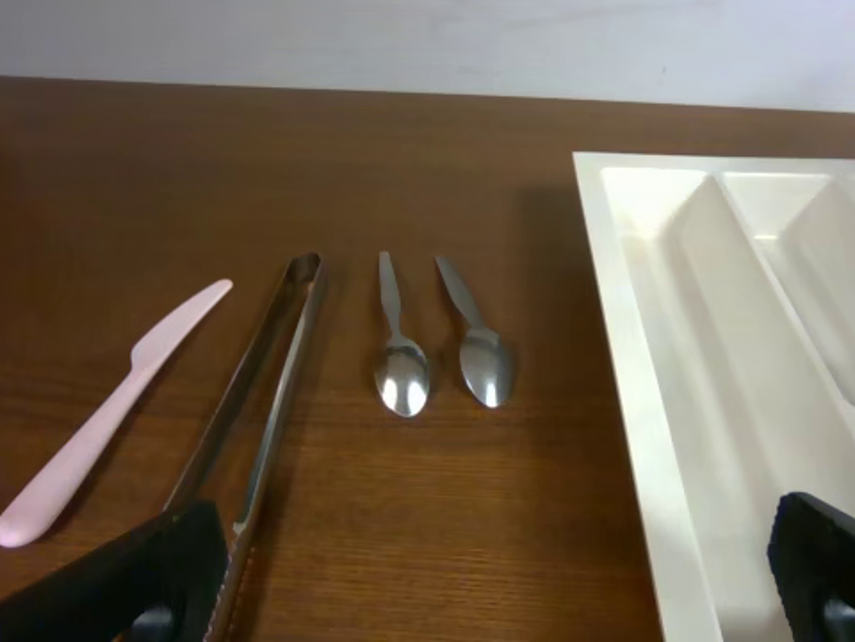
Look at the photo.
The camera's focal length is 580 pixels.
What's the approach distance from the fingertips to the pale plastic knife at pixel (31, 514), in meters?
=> About 0.107m.
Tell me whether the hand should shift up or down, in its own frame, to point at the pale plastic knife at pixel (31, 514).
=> Down.
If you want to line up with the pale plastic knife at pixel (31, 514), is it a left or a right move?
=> Left.
